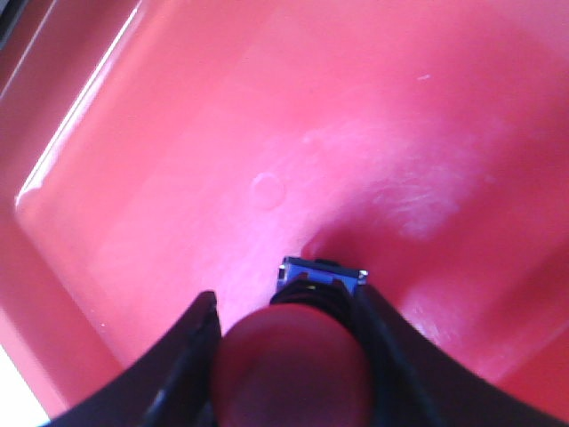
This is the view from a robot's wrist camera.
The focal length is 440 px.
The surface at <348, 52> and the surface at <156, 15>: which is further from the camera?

the surface at <156, 15>

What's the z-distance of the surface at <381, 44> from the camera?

16.3 cm

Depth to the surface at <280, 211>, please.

17.9 cm

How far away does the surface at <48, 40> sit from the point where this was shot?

19.1 cm

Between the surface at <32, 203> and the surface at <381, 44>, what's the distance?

19.2 cm

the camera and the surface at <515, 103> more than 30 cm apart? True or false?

false

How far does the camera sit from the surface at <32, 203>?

23.3 cm

